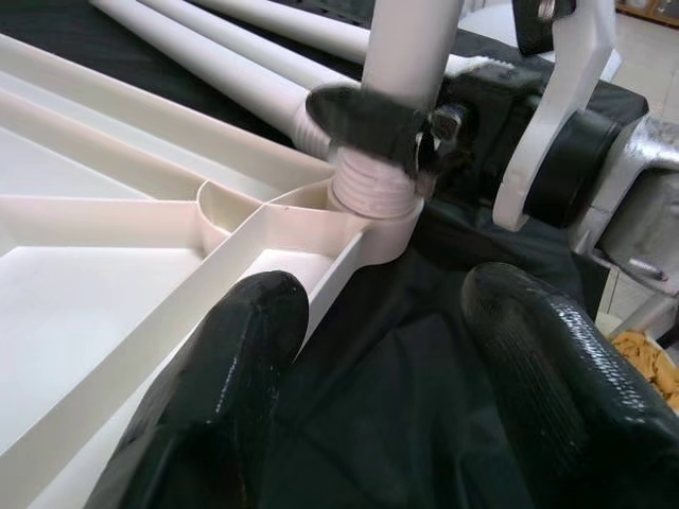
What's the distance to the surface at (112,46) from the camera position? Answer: Roughly 34 cm from the viewpoint.
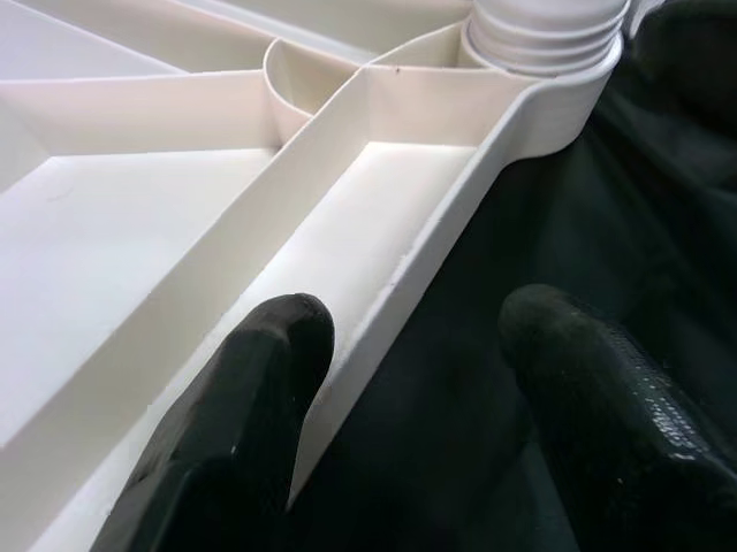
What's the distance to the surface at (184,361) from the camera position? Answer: Roughly 14 cm from the viewpoint.
